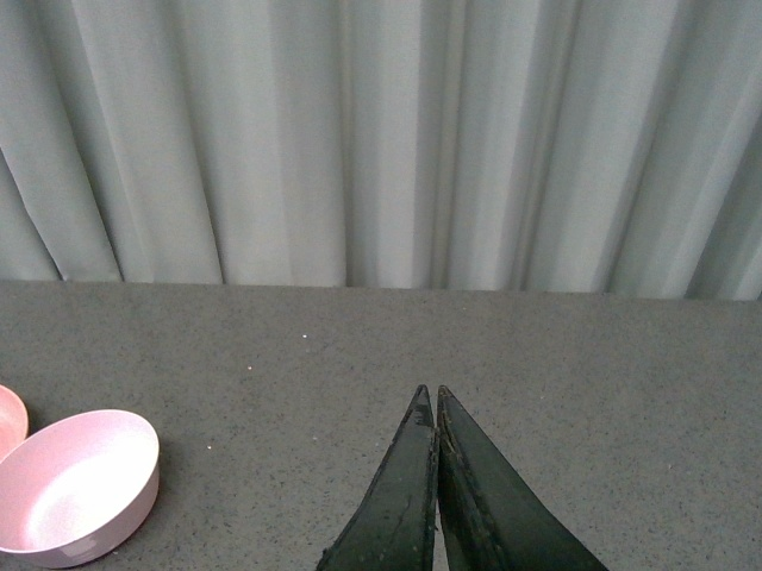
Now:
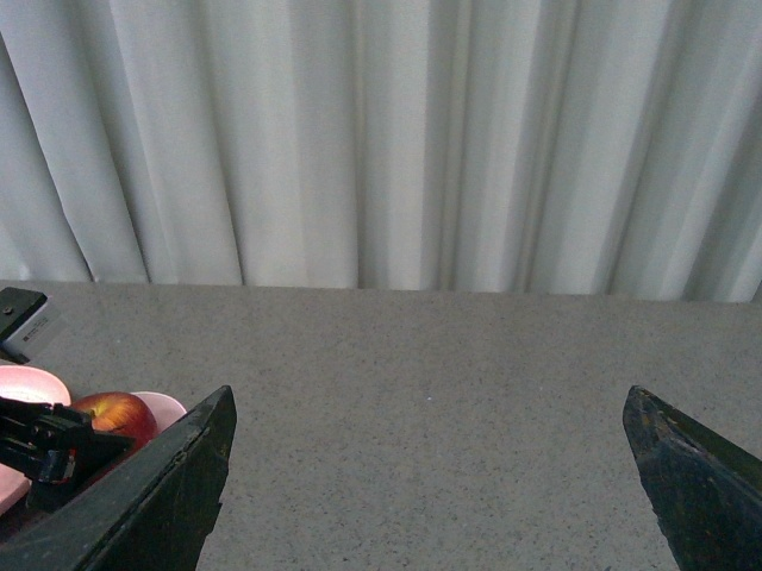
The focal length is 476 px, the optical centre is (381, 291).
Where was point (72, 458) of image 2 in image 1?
moved
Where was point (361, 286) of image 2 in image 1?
[349, 283]
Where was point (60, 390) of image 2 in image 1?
[16, 406]
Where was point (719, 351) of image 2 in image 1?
[727, 354]
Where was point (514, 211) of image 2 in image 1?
[512, 205]
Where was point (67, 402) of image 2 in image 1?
[24, 419]
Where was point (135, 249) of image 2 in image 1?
[106, 246]
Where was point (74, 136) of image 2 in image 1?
[32, 123]
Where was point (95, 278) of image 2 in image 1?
[64, 277]
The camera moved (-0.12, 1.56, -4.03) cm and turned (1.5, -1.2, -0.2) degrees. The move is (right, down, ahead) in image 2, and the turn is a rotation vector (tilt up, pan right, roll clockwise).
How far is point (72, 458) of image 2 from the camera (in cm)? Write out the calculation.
Same point in image 1: it moved, so can't triangulate
Depth by eye ≈ 29.7 cm
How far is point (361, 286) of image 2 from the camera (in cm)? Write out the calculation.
Same point in image 1: (349, 283)
Lens distortion: small
Without the rotation = (349, 283) rotated by (-1.5, 1.2, 0.2) degrees = (359, 295)
Shift in y = 295 − 286 = 9 px, too small to triangulate
Depth by eye ≈ 74.1 cm
